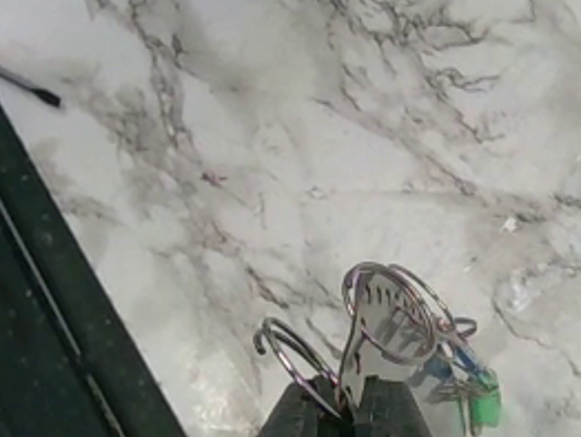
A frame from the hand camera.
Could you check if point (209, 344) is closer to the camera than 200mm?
No.

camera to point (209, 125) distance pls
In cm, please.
46cm.

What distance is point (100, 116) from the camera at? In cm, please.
49cm.

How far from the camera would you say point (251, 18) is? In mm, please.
482mm.

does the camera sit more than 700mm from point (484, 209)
No.

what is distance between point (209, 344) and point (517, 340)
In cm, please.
14cm.

